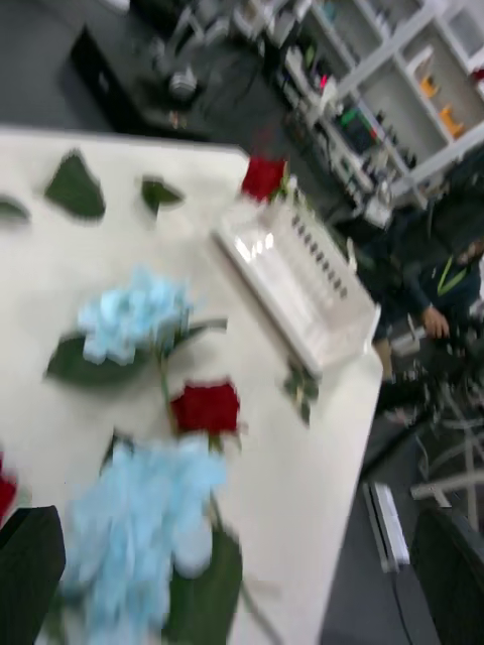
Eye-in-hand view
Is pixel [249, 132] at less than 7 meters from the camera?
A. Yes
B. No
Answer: A. Yes
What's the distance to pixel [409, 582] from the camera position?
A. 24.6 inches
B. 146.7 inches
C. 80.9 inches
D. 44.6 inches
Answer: C. 80.9 inches
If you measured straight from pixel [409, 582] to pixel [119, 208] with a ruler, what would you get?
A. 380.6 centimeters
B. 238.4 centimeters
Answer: B. 238.4 centimeters
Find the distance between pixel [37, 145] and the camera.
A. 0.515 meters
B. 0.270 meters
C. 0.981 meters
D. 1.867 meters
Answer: A. 0.515 meters
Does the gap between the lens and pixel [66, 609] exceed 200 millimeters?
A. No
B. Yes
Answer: B. Yes
